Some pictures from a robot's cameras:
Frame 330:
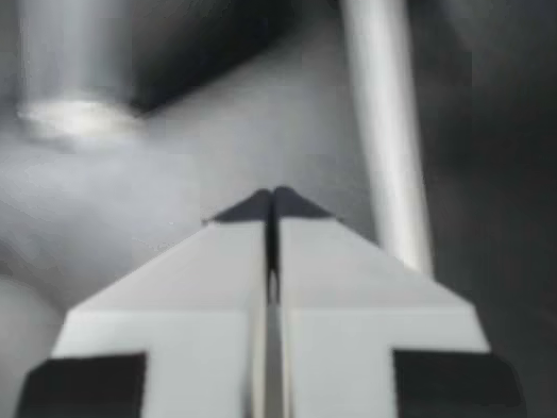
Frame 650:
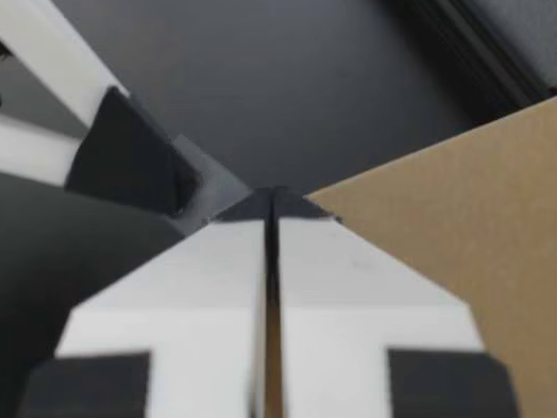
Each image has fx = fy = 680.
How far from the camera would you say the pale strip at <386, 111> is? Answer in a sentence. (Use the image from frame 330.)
The distance from the camera to the pale strip at <386, 111> is 0.170 m.
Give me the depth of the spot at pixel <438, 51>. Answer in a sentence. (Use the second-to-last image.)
The distance from the camera to the spot at pixel <438, 51> comes out to 0.157 m.
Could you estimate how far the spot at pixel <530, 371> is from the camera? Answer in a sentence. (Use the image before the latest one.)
As far as I can tell, the spot at pixel <530, 371> is 0.171 m from the camera.
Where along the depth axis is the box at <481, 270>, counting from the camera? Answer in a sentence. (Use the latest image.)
The distance from the camera to the box at <481, 270> comes out to 0.157 m.
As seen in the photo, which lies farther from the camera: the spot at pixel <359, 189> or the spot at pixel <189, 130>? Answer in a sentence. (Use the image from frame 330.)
Of the two, the spot at pixel <359, 189> and the spot at pixel <189, 130>, the farther is the spot at pixel <189, 130>.
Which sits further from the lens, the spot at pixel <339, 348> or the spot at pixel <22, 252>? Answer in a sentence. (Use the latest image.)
Between the spot at pixel <339, 348> and the spot at pixel <22, 252>, the one that lies farther from the camera is the spot at pixel <22, 252>.
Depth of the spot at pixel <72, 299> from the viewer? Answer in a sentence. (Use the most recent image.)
Seen from the camera, the spot at pixel <72, 299> lies at a depth of 0.280 m.
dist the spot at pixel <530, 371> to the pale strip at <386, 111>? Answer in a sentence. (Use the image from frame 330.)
The direct distance between the spot at pixel <530, 371> and the pale strip at <386, 111> works out to 0.075 m.
